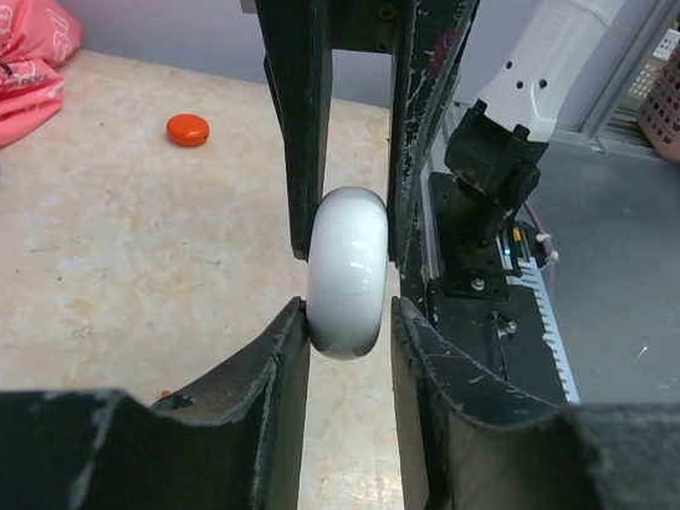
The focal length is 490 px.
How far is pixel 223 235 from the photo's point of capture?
488 millimetres

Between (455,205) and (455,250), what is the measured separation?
4.8 centimetres

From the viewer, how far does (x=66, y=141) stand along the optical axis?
54.4 cm

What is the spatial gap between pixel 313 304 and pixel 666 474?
0.317ft

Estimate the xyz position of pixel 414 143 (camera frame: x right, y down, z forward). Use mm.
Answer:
(19, -28, 122)

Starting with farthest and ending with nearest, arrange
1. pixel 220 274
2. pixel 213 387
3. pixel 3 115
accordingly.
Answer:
pixel 3 115
pixel 220 274
pixel 213 387

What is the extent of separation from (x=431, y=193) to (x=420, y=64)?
1.573ft

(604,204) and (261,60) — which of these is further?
(261,60)

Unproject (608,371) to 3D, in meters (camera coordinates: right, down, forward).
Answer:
(0.256, 0.111, 0.456)

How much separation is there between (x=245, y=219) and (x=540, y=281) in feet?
1.06

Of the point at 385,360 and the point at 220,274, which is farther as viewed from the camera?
the point at 220,274

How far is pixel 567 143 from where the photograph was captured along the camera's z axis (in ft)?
2.46

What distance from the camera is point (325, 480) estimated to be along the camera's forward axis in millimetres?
347

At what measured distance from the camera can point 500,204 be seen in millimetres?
471

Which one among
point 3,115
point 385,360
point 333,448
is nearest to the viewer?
point 333,448

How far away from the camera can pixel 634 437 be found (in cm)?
3.2

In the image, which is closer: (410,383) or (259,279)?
(410,383)

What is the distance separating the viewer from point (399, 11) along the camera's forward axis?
0.494ft

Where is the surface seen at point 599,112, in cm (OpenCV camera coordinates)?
(40.8, -22.3, 74.6)

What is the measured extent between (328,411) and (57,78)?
1.631 ft

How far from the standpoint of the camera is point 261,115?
65.0 centimetres

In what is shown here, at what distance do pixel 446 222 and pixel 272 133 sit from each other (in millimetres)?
254

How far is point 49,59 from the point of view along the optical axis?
1.943 feet
